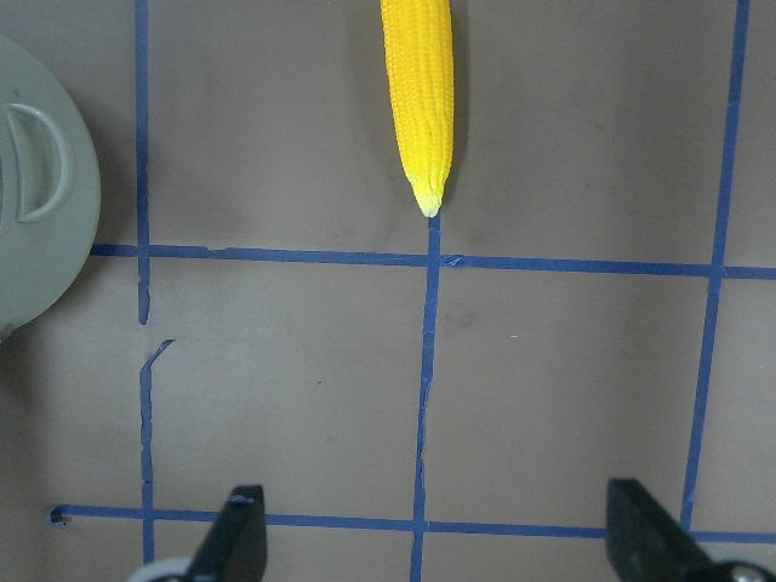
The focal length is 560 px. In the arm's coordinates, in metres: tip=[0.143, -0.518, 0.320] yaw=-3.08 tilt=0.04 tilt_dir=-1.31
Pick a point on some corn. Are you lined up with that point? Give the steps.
Corn: at (416, 24)
Going straight down, the gripper lands at: (410, 335)
Gap right in the picture: about 0.007 m
Gap up in the picture: about 0.232 m
Picture right, in the arm's axes = (cos(yaw), sin(yaw)) = (cos(-3.08), sin(-3.08)) = (-0.998, -0.062)
Picture up, in the arm's axes = (-sin(yaw), cos(yaw)) = (0.062, -0.998)
Move = gap right * picture right + gap up * picture up = 0.007 * (-0.998, -0.062) + 0.232 * (0.062, -0.998) = (0.007, -0.232) m
Goal = tip + move = (0.143, -0.518) + (0.007, -0.232) = (0.150, -0.750) m
Length of the move = sqrt(0.007^2 + (-0.232)^2) = 0.232 m
Lined up (within 0.02 m)? 0.232 >= 0.02, so no
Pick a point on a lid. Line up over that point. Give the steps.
Lid: at (50, 175)
Going straight down, the gripper lands at: (410, 335)
Gap right in the picture: about -0.233 m
Gap up in the picture: about 0.125 m
Picture right, in the arm's axes = (cos(yaw), sin(yaw)) = (cos(-3.08), sin(-3.08)) = (-0.998, -0.062)
Picture up, in the arm's axes = (-sin(yaw), cos(yaw)) = (0.062, -0.998)
Move = gap right * picture right + gap up * picture up = -0.233 * (-0.998, -0.062) + 0.125 * (0.062, -0.998) = (0.240, -0.110) m
Goal = tip + move = (0.143, -0.518) + (0.240, -0.110) = (0.383, -0.628) m
Length of the move = sqrt(0.240^2 + (-0.110)^2) = 0.264 m
Lined up before moving (within 0.02 m)? 0.264 >= 0.02, so no
